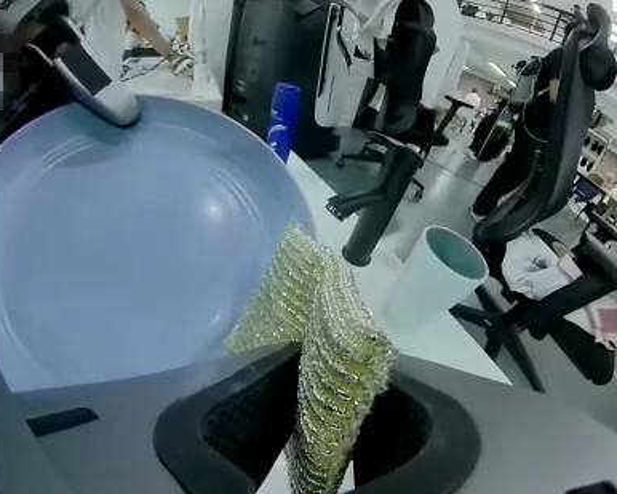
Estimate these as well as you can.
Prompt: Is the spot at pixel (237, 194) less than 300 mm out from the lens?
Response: yes

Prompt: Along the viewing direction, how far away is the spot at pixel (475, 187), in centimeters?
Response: 207.6

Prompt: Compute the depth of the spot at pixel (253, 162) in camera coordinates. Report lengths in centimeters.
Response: 19.9

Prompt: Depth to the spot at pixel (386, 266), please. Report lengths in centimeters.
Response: 35.9

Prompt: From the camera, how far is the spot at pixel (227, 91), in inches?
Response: 55.8

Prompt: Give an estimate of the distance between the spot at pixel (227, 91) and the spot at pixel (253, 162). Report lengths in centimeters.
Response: 163.9

